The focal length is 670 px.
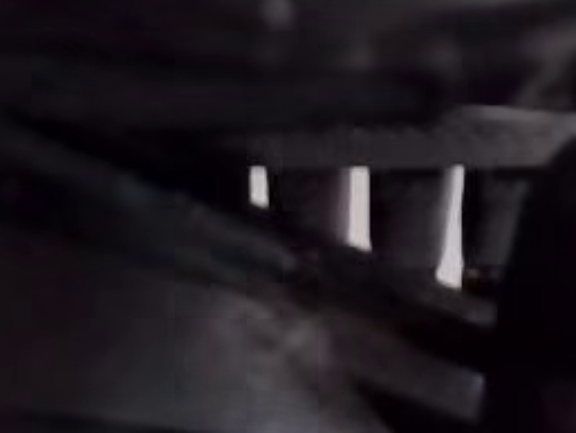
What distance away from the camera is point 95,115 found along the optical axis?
65 mm

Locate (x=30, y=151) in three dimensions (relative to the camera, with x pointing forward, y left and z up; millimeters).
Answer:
(78, 28, 7)

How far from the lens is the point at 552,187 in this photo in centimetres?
6.2

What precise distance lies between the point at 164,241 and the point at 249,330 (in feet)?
0.054

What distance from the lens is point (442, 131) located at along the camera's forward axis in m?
0.068

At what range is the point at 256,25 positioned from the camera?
5.4 cm

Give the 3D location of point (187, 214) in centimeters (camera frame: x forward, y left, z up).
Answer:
(8.1, 1.2, 0.0)

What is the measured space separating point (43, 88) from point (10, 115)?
0.012 m

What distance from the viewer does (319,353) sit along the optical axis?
89mm

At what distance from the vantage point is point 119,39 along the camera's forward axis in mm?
57

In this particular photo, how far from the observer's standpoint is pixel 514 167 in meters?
0.090

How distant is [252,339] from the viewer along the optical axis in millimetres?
89

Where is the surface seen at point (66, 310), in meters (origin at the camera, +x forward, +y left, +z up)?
(0.087, 0.028, -0.012)

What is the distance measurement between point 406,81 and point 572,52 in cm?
1.3

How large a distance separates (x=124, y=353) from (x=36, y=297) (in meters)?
0.013

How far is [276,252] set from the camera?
0.275ft
